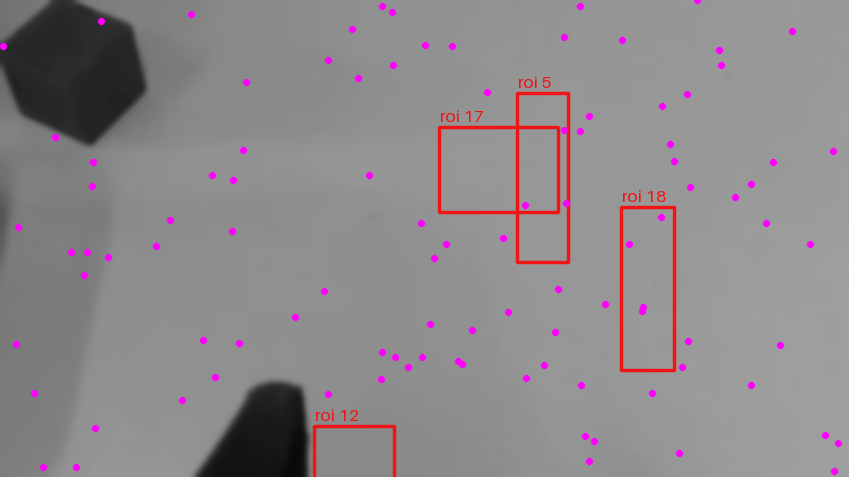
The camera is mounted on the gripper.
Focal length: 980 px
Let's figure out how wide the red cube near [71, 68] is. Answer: 77 mm.
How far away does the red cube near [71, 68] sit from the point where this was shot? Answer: 494 mm.
